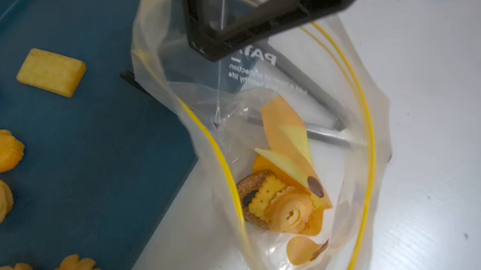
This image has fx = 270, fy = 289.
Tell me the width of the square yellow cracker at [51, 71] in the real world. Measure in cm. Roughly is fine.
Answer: 3 cm
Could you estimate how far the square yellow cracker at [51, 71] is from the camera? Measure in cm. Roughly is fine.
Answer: 26 cm
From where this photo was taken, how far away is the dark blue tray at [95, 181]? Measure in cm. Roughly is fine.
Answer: 24 cm
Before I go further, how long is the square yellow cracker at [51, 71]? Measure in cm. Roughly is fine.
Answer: 6 cm
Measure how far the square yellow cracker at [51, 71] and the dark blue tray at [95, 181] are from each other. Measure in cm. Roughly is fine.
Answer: 11 cm
